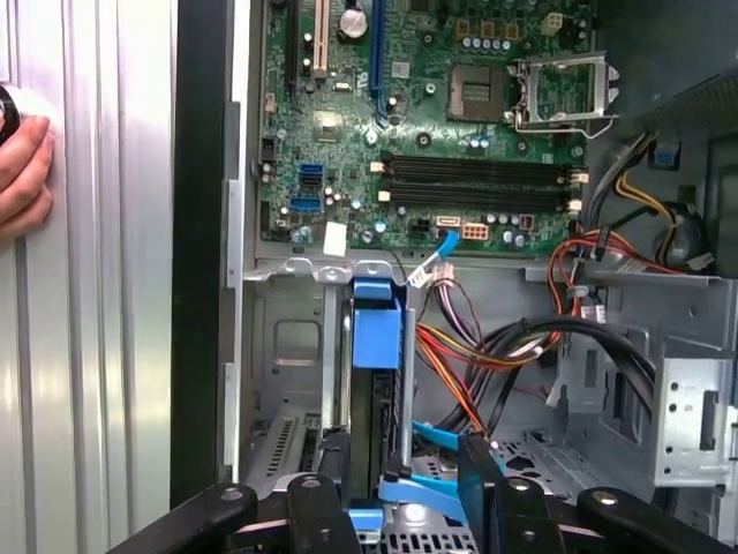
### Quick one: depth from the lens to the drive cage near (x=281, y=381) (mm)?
It's roughly 369 mm from the lens.

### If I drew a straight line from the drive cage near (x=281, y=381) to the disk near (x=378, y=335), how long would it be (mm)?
Around 184 mm.

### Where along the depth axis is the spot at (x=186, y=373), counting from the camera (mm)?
The camera is 189 mm from the spot at (x=186, y=373).

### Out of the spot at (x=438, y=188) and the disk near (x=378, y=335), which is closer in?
The disk near (x=378, y=335), it seems.

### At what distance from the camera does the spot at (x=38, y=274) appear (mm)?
It's roughly 358 mm from the lens.

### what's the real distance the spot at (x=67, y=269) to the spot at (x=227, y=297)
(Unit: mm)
My estimate is 245 mm.

